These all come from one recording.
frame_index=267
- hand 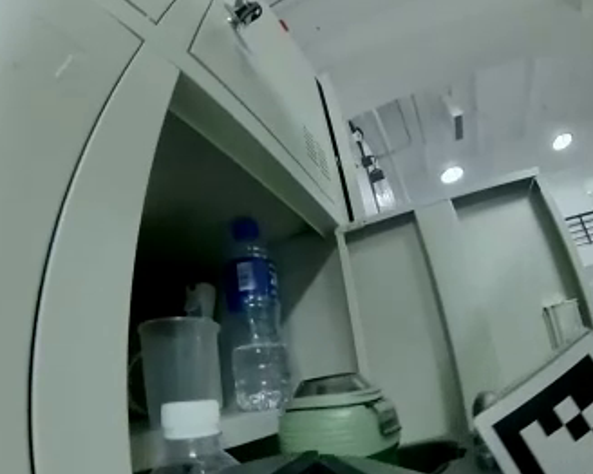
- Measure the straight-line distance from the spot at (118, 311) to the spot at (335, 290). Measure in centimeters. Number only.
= 28.0
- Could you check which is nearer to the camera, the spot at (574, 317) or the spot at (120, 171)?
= spot at (120, 171)
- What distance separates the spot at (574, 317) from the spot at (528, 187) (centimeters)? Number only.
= 15.4
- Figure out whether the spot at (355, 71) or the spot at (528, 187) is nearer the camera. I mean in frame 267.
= spot at (528, 187)
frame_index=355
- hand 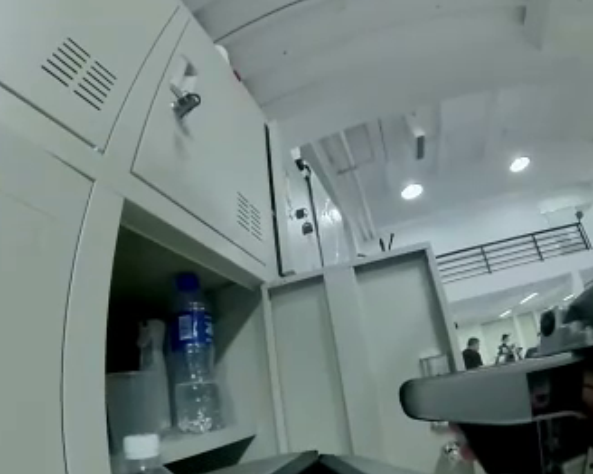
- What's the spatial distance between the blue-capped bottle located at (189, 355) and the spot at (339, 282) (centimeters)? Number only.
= 23.0
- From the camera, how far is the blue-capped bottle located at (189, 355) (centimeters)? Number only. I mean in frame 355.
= 33.3
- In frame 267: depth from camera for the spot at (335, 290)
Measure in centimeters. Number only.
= 33.7
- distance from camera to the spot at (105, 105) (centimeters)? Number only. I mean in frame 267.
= 11.1
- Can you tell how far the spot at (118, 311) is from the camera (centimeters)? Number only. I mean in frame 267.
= 8.3
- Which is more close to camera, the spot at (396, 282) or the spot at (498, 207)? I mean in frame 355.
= spot at (396, 282)
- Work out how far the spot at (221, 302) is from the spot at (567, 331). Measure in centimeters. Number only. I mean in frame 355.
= 46.0
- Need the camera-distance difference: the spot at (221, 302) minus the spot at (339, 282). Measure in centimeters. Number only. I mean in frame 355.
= 8.6
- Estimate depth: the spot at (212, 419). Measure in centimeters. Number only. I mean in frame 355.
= 29.4
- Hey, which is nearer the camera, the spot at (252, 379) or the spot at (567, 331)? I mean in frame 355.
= spot at (567, 331)
